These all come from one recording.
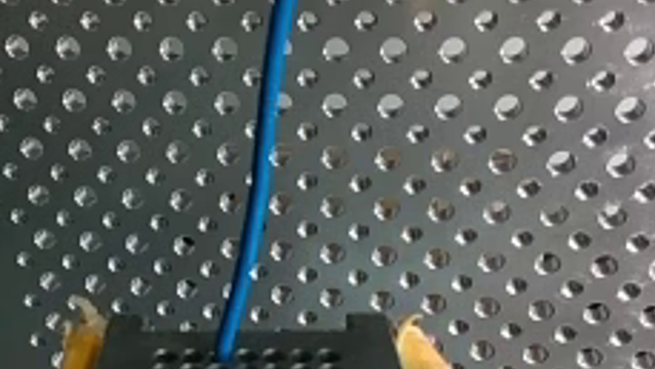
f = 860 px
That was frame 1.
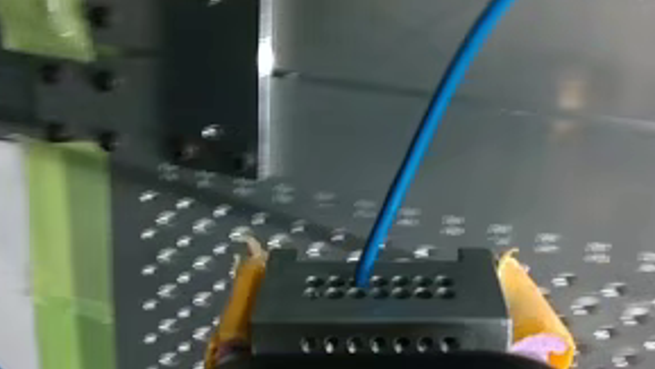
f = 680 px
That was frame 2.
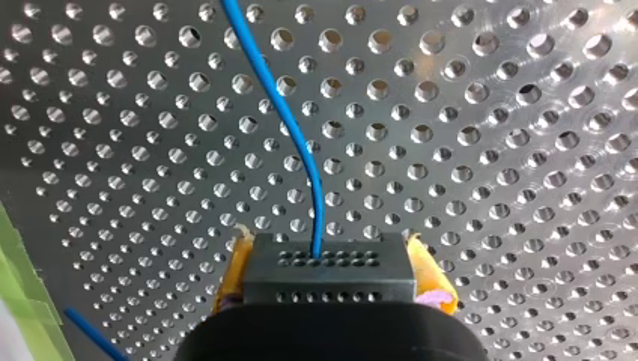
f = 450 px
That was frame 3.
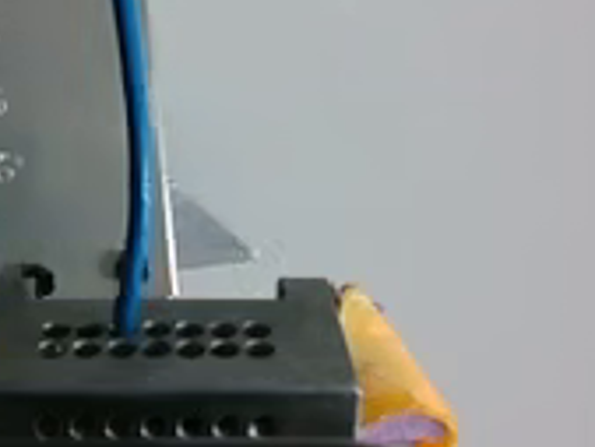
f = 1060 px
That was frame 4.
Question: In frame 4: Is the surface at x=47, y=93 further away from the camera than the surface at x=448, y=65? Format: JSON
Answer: {"value": false}

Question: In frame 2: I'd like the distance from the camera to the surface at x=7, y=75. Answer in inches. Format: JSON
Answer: {"value_in": 14}

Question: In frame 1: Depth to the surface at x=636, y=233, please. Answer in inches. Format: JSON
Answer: {"value_in": 13}

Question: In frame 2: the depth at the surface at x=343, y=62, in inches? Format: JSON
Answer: {"value_in": 11}

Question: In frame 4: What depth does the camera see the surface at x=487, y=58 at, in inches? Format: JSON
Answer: {"value_in": 15}

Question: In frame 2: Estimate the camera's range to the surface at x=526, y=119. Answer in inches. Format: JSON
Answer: {"value_in": 11}

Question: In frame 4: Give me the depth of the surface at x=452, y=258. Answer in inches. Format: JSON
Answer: {"value_in": 15}

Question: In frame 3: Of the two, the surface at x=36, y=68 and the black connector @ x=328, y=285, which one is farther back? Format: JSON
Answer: {"value": "surface at x=36, y=68"}

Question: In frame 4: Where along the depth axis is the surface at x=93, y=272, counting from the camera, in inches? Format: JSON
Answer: {"value_in": 13}

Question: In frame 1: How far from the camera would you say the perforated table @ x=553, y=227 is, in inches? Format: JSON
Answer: {"value_in": 13}

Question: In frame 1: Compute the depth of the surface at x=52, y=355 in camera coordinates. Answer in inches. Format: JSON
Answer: {"value_in": 15}

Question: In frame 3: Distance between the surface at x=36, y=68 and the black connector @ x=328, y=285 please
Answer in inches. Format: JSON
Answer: {"value_in": 8}

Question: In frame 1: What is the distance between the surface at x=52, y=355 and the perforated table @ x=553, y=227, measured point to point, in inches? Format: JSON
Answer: {"value_in": 9}

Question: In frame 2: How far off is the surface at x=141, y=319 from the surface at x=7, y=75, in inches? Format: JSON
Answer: {"value_in": 6}

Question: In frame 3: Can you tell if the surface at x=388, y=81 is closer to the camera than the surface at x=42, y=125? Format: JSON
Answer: {"value": true}

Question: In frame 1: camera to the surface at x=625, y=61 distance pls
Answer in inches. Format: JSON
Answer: {"value_in": 12}

